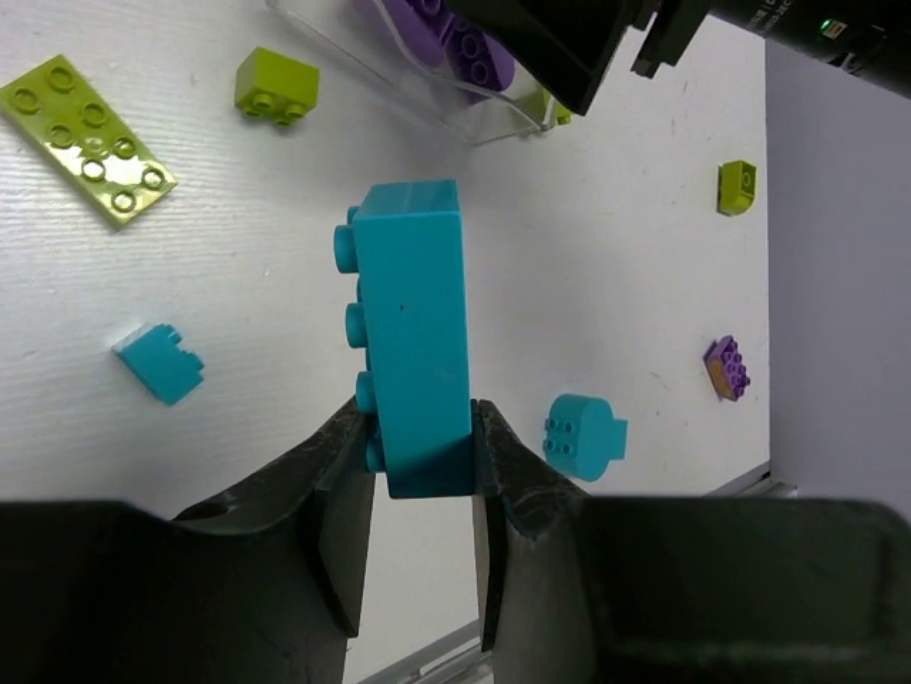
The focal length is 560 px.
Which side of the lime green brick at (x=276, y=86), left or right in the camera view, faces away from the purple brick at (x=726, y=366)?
left

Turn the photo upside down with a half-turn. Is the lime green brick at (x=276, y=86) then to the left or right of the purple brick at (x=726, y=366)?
right

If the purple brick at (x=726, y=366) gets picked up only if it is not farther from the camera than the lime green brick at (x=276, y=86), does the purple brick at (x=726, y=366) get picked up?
no

